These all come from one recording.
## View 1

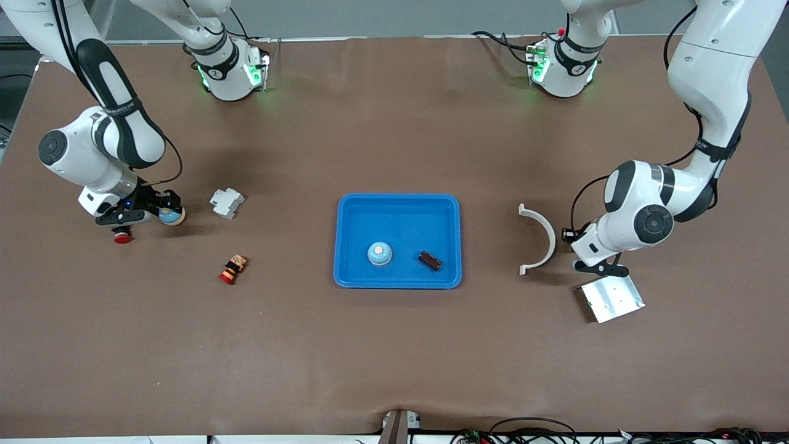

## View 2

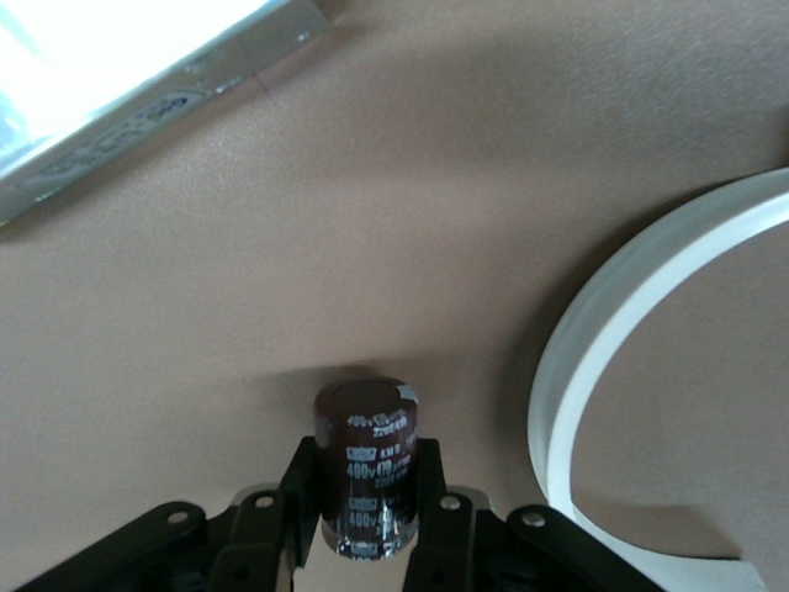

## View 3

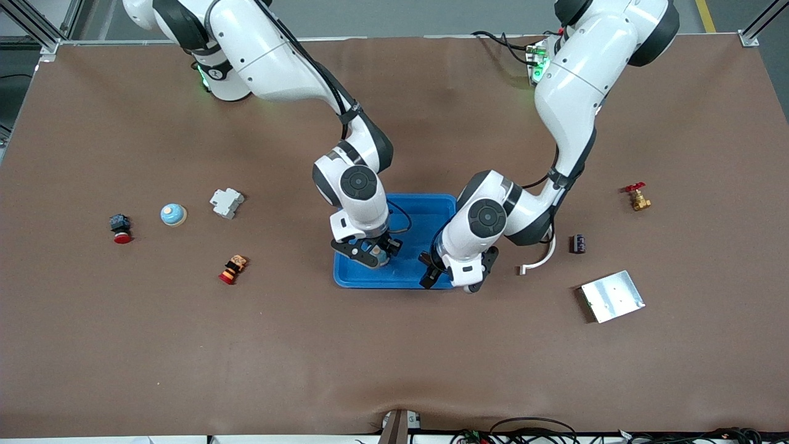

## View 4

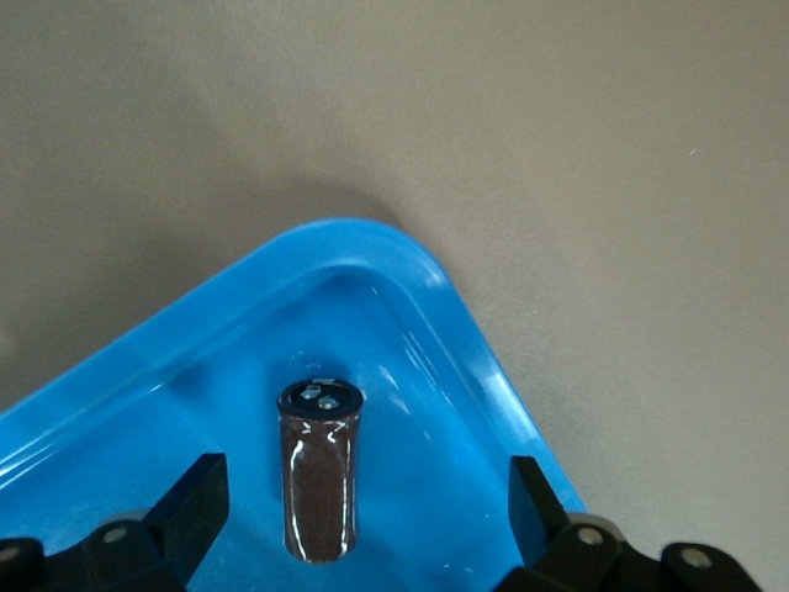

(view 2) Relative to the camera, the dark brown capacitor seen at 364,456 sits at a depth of thirteen centimetres.
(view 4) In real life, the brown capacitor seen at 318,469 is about seven centimetres long.
